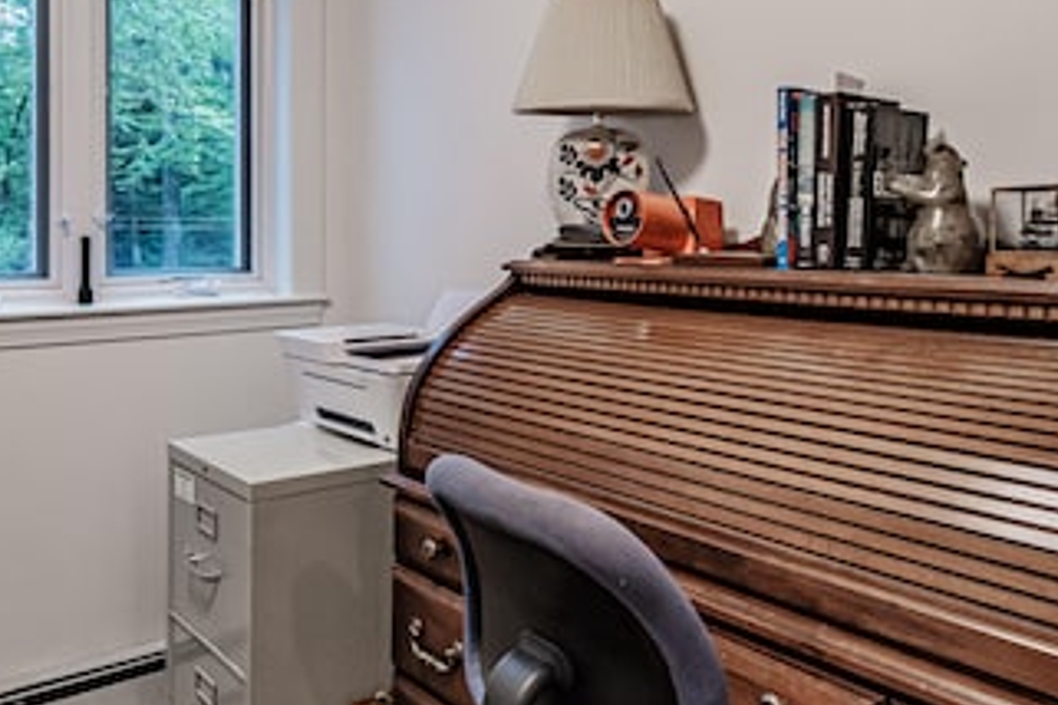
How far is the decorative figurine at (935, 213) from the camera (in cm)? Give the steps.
Endpoints: (935, 137), (964, 275)
Physical size ~ 19.3 cm
Size in pixels = sqrt((964 - 935)**2 + (275 - 137)**2) = 141 px
Focal length ~ 970 px
Depth = focal length * physical size / size in pixels = 970 * 19.3 / 141 = 132.8 cm
